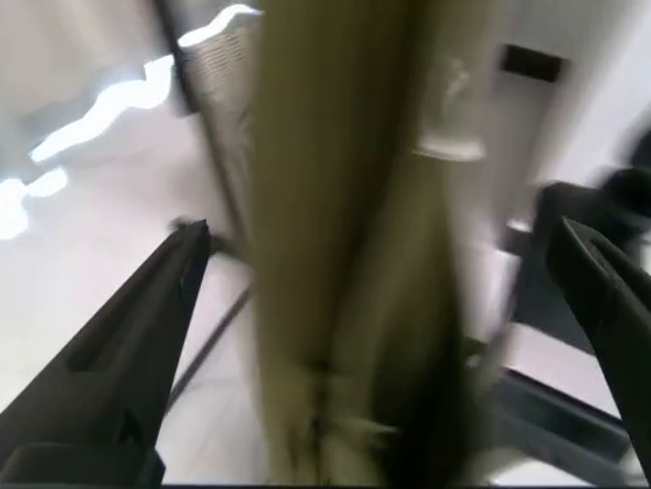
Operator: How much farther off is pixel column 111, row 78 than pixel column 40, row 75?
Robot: 7.7 inches
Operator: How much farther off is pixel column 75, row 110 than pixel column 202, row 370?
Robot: 13.0 inches
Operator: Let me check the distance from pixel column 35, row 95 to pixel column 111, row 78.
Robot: 9.5 inches
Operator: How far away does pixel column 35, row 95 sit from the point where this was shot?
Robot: 44.6 inches
